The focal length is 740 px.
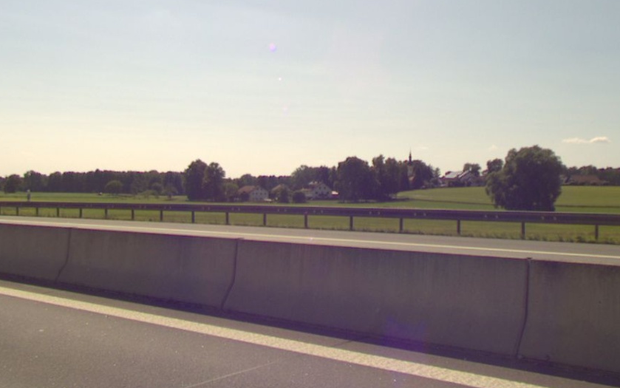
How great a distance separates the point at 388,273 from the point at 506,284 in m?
1.19

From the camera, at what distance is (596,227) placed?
18935mm

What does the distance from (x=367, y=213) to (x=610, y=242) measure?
24.7ft

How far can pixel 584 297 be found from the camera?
230 inches

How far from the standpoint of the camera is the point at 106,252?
32.8 feet

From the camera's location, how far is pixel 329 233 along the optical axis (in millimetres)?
23127

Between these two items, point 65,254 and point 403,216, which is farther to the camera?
point 403,216

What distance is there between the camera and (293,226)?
25.5 metres

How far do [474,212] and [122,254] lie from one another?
13438 mm

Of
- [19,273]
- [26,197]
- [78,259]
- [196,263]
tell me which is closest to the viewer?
[196,263]

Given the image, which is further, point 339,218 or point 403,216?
point 339,218

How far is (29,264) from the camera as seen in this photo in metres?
11.1

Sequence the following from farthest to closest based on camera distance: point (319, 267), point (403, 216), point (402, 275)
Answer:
point (403, 216)
point (319, 267)
point (402, 275)

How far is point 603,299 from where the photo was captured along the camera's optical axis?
18.9 feet

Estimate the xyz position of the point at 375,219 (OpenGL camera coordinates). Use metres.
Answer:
(2.03, -0.79, -23.26)

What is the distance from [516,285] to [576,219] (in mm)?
14034

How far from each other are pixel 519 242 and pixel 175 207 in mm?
14882

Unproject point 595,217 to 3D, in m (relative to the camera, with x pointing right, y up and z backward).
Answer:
(7.24, -0.57, -18.91)

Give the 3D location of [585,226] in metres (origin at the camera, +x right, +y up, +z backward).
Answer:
(7.02, -0.80, -19.00)

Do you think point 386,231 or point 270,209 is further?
point 270,209

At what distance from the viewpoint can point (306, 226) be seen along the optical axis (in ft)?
84.2

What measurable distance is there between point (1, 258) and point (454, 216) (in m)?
13.4

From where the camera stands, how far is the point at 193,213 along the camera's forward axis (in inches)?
1137
